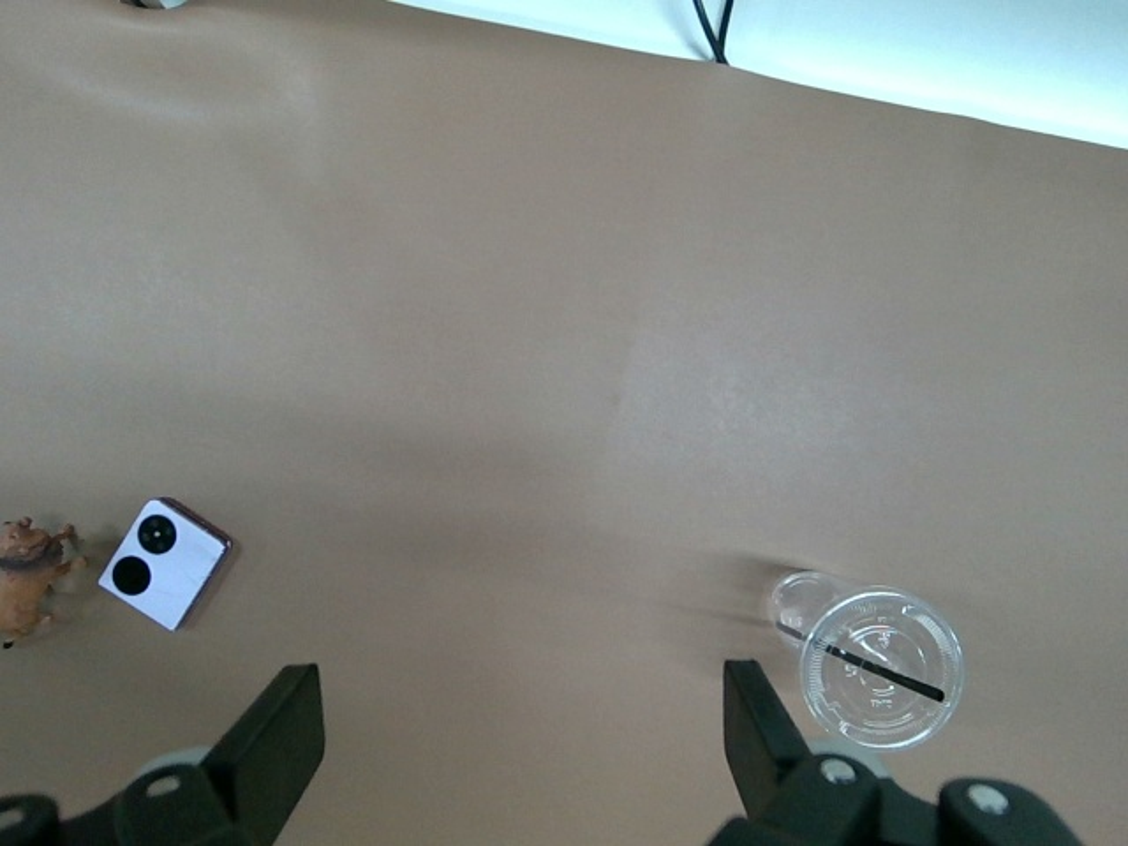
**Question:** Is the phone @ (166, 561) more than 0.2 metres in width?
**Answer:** No.

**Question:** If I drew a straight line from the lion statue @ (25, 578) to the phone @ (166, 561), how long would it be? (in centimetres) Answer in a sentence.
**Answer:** Measured point to point, the lion statue @ (25, 578) and the phone @ (166, 561) are 9.8 centimetres apart.

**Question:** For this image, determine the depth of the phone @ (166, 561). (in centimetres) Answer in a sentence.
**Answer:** Measured from the camera, the phone @ (166, 561) is 54.3 centimetres away.

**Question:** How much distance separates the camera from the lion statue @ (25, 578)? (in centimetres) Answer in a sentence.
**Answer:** The range from the camera to the lion statue @ (25, 578) is 51.9 centimetres.

